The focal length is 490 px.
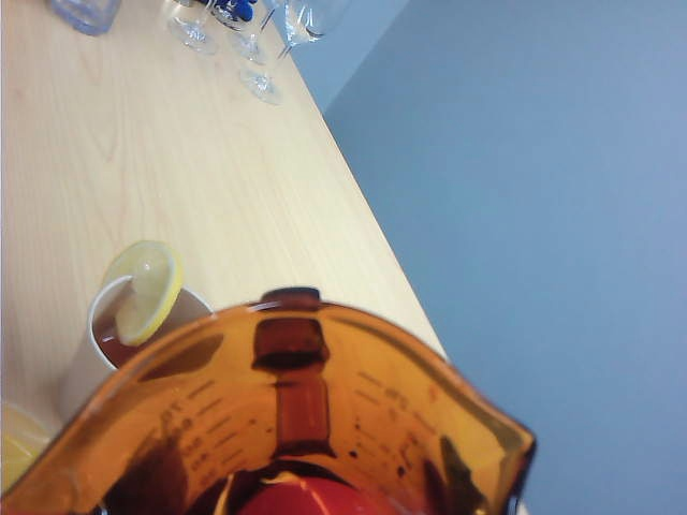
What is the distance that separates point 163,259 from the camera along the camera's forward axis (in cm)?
28.7

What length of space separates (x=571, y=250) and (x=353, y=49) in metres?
1.357

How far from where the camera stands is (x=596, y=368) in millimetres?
1395

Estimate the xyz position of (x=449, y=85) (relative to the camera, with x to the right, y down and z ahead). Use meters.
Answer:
(0.389, -0.668, 1.914)

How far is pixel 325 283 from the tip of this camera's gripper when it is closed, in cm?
46.1

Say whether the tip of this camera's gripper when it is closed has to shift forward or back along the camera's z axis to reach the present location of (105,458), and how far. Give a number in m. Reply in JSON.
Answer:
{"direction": "back", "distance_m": 0.026}

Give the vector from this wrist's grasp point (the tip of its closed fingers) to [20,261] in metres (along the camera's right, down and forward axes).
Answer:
(-0.224, -0.033, 0.252)

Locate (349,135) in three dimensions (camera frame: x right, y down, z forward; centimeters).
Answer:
(-0.1, -57.3, 232.1)

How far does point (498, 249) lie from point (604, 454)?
2.230 feet

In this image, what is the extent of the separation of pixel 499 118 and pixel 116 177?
60.38 inches

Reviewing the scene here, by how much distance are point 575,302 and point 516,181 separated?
445 mm

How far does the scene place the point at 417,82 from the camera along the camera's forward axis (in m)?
2.037

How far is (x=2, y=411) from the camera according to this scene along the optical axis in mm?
284

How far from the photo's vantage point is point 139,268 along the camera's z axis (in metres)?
0.286

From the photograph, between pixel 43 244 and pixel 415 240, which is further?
pixel 415 240

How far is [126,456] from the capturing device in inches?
2.91

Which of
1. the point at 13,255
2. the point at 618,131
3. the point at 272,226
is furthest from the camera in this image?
the point at 618,131

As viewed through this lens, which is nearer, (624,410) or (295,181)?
(295,181)

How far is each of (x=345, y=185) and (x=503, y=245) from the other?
106.0cm

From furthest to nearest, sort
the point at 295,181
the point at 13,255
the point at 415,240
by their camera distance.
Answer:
the point at 415,240 > the point at 295,181 > the point at 13,255

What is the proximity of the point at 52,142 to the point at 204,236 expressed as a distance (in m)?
0.153

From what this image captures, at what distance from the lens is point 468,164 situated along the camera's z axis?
1.802 metres

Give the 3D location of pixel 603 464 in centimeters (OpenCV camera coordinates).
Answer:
(70.0, 57.4, 135.1)

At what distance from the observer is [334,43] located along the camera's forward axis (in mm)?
2165

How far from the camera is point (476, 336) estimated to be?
1.694 m

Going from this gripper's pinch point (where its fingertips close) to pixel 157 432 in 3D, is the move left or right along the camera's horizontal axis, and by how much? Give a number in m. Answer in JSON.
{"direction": "left", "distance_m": 0.022}

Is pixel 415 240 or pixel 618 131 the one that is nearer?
pixel 618 131
